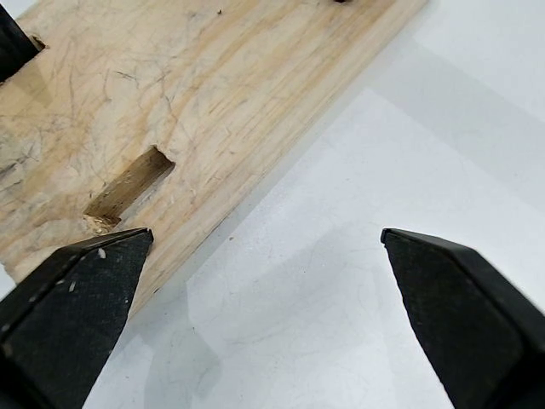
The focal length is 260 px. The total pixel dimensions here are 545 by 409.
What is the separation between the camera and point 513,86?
12.8 centimetres

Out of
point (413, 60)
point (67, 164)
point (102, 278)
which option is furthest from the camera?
point (413, 60)

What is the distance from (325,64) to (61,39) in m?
0.128

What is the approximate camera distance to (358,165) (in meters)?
0.124

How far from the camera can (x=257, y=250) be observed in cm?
11.8

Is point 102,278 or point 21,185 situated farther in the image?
point 21,185

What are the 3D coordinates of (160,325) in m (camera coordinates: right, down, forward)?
(-0.048, 0.045, 0.113)

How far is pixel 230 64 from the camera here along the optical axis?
4.54 inches

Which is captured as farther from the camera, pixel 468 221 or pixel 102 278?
pixel 468 221

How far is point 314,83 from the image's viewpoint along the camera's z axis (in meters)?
0.114

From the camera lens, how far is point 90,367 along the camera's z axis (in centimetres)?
6.6

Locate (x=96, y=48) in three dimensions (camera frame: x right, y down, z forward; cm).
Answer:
(-8.1, -8.1, 12.1)

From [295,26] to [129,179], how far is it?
0.340 ft

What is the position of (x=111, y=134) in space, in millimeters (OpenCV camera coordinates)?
(-66, -37, 109)

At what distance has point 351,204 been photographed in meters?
0.121

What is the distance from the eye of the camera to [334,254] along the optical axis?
0.379 feet

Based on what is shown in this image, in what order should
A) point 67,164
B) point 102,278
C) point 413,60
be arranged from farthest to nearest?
point 413,60, point 67,164, point 102,278

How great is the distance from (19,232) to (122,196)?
1.50 inches

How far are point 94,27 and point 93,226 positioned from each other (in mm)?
103

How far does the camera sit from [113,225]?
0.098 meters

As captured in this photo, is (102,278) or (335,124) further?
(335,124)

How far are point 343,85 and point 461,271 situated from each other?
0.337ft

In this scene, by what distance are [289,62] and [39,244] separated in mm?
124
